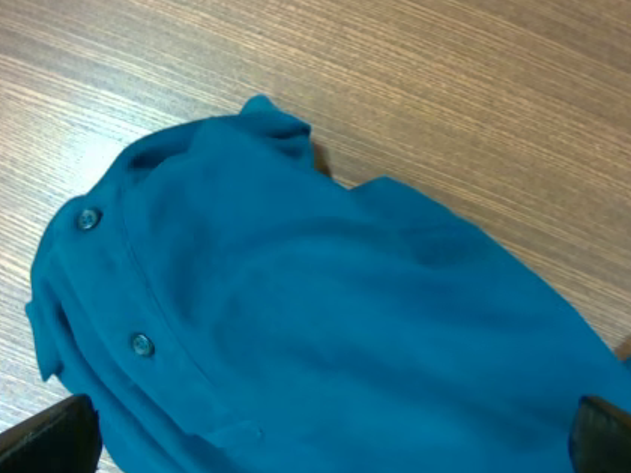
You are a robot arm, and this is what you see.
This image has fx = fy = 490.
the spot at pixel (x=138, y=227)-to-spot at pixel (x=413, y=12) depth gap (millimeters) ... 89
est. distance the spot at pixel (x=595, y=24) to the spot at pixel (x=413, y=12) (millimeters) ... 124
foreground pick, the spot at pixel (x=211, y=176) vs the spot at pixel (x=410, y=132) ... spot at pixel (x=211, y=176)
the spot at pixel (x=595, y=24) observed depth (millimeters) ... 319
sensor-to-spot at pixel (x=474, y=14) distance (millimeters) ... 318
